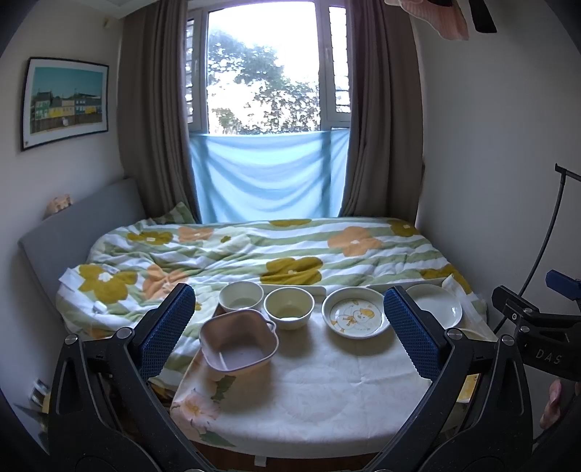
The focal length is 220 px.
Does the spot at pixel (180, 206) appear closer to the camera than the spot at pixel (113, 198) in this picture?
no
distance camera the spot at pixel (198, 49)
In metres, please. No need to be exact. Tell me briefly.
Roughly 1.3 meters.
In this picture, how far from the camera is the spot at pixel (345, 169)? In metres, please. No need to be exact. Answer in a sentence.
Its depth is about 1.6 meters.
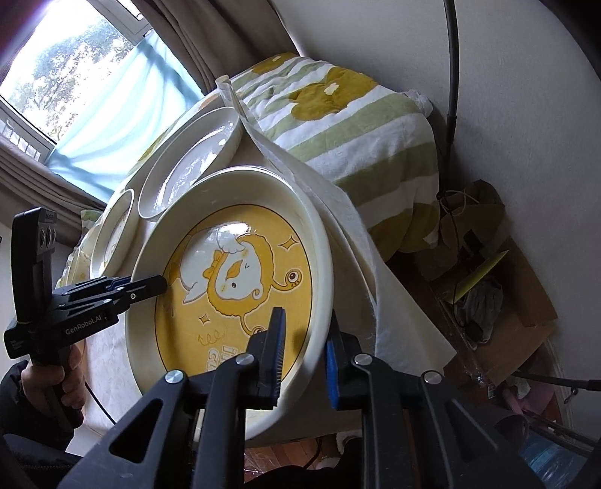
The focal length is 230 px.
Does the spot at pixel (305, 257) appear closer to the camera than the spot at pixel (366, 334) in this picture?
no
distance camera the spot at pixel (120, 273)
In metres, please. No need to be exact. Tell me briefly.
Roughly 0.3 meters.
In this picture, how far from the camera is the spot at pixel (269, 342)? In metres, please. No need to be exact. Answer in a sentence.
Its depth is about 0.1 meters.
